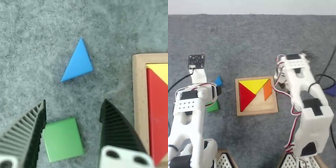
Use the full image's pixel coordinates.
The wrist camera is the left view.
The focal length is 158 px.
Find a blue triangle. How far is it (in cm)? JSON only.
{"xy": [78, 63], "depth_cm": 15.2}
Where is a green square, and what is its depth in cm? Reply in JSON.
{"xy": [63, 139], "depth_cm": 15.3}
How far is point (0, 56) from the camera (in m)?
0.160
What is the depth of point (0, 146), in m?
0.081
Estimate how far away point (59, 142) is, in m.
0.153
